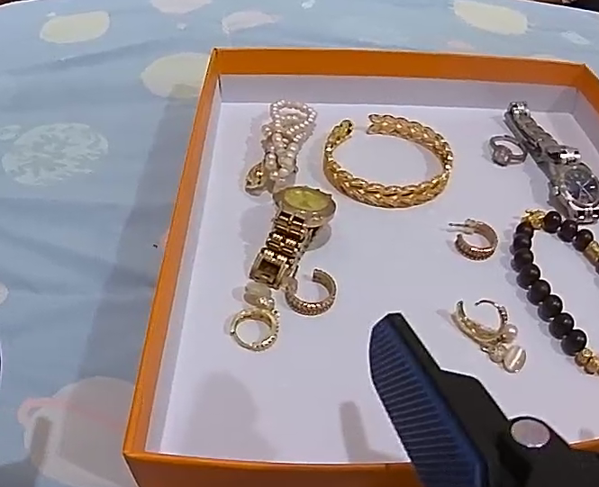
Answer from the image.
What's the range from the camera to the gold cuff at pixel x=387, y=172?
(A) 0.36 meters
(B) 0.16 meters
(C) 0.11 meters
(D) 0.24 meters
D
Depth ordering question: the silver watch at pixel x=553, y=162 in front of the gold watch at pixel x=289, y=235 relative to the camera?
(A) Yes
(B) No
B
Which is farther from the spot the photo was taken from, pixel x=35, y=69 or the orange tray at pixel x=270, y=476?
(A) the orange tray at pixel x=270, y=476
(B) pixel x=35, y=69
B
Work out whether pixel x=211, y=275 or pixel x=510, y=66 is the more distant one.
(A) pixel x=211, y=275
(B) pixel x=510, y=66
B
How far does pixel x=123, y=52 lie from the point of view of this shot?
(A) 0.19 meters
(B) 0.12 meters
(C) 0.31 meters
C
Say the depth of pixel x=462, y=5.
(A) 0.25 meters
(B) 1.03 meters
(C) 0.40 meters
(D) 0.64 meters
C
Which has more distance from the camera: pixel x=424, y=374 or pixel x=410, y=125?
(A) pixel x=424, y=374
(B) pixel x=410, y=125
B
